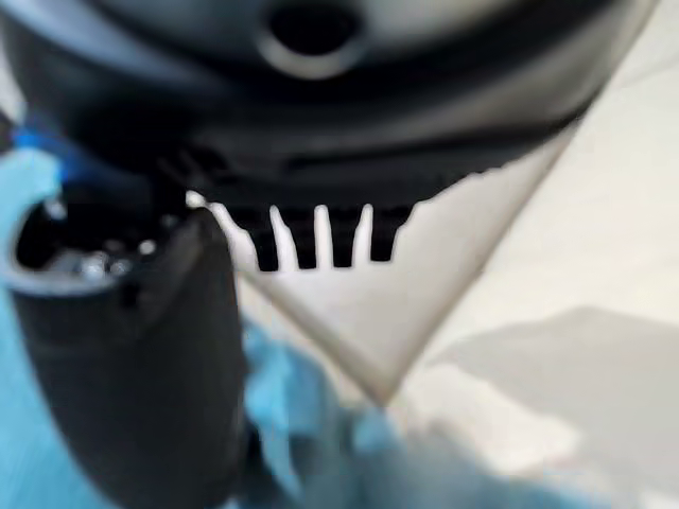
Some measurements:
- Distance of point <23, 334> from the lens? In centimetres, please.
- It's roughly 6.7 cm from the lens.
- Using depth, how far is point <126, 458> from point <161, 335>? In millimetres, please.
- The distance is about 42 mm.
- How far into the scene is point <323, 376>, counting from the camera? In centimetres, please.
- Point <323, 376> sits about 19.2 cm away.
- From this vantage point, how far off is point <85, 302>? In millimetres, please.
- Maybe 63 mm.
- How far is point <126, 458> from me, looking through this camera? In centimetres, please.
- Around 8.7 cm.
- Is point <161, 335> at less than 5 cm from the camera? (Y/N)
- N
